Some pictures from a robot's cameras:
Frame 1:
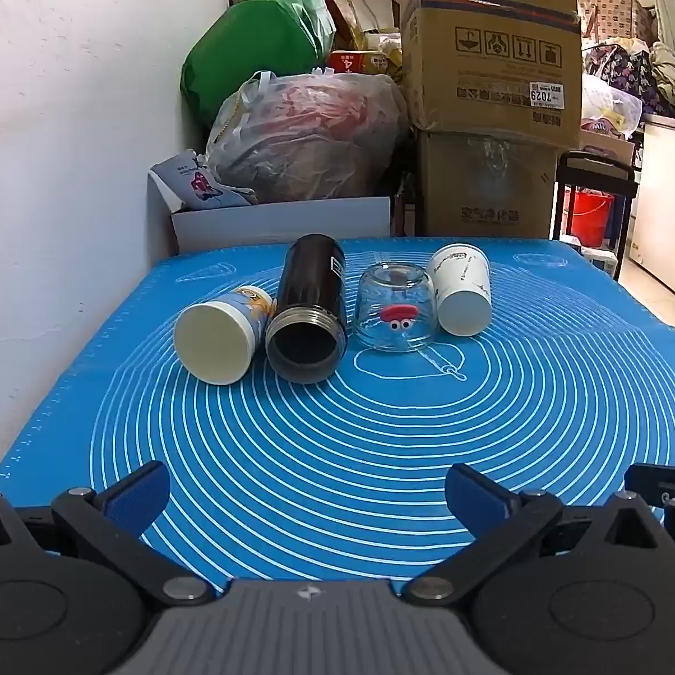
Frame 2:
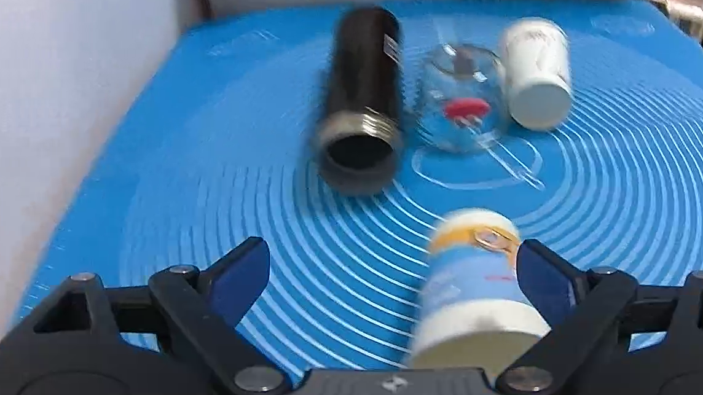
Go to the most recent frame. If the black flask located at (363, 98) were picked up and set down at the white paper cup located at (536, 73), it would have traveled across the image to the right.
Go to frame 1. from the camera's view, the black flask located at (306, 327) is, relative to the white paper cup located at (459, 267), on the left.
